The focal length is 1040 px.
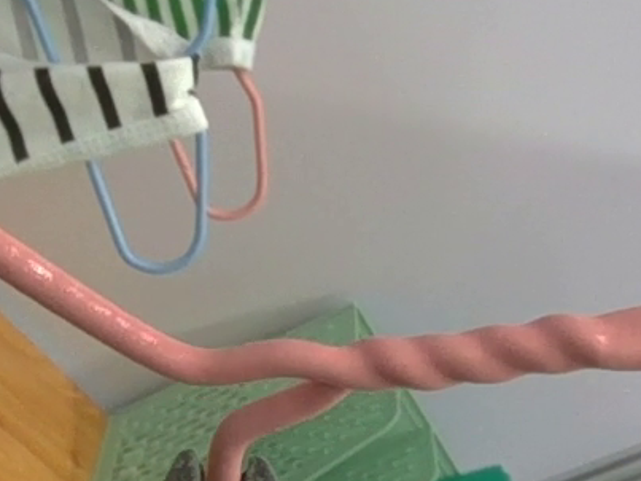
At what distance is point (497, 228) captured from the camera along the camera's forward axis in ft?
3.069

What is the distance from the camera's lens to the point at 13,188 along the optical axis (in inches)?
33.52

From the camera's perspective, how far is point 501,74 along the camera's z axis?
0.847m

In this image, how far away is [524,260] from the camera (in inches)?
37.88

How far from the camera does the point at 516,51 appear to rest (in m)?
0.837

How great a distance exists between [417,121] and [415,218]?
96mm

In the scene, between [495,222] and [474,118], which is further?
[495,222]

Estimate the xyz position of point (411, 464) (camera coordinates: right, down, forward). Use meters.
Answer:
(0.085, 0.215, 0.985)

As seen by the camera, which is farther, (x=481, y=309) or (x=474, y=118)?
(x=481, y=309)

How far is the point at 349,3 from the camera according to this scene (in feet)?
2.607

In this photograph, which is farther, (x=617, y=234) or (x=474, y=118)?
(x=617, y=234)

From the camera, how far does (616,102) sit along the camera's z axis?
87.5 centimetres

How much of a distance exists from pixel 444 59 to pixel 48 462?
1.548ft

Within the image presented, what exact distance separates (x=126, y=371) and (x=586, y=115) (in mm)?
474

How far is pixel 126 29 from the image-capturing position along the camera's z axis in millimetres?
364

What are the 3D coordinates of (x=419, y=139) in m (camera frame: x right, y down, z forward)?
(0.078, -0.081, 0.871)

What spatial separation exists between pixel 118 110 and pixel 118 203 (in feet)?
1.714

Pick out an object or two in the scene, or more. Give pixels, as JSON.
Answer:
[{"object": "pink hanger", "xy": [441, 354]}]
